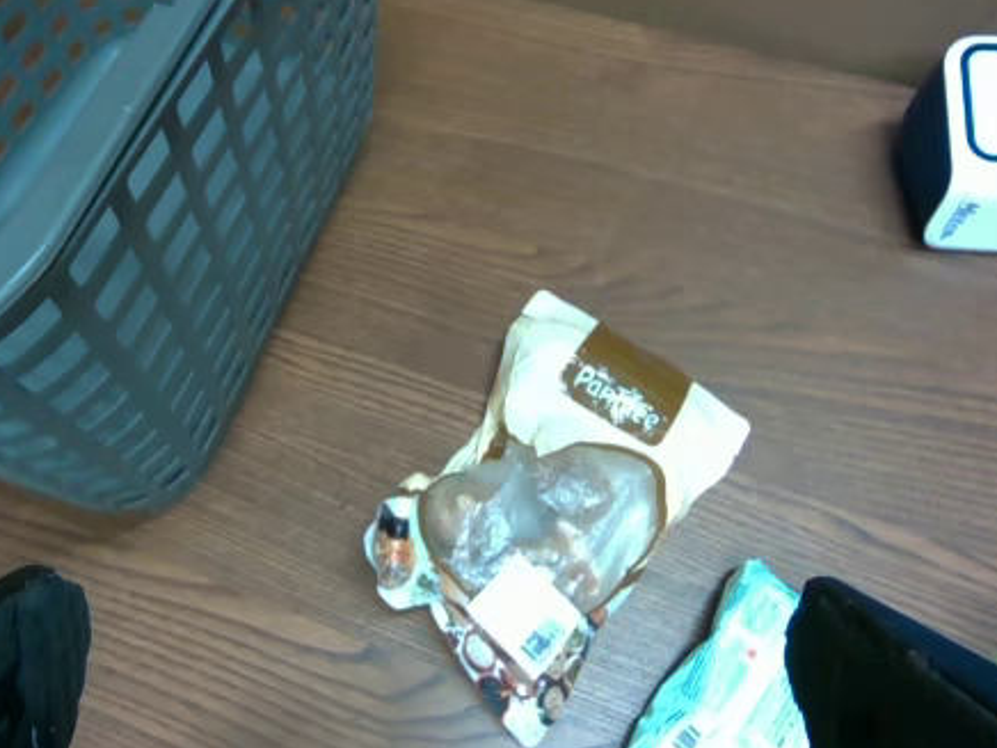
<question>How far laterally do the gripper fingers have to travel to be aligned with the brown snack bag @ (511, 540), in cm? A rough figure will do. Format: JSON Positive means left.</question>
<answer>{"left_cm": -4}</answer>
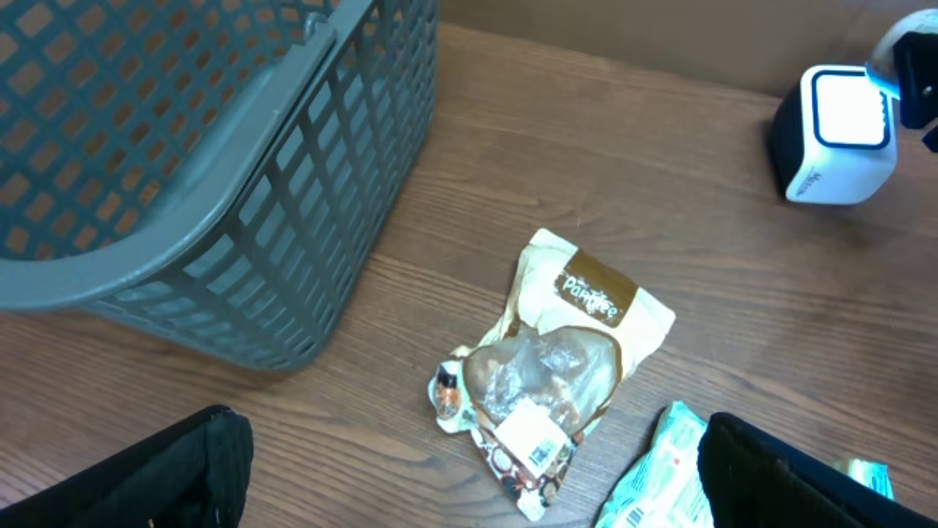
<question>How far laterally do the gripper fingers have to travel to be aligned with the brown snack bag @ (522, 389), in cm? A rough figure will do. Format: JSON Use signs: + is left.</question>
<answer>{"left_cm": -4}</answer>
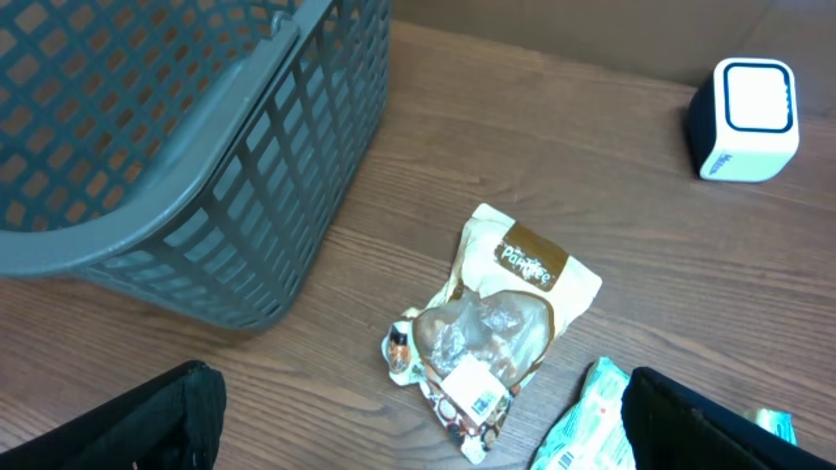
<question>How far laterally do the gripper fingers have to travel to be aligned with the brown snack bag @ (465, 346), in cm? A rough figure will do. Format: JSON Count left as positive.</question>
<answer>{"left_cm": -4}</answer>
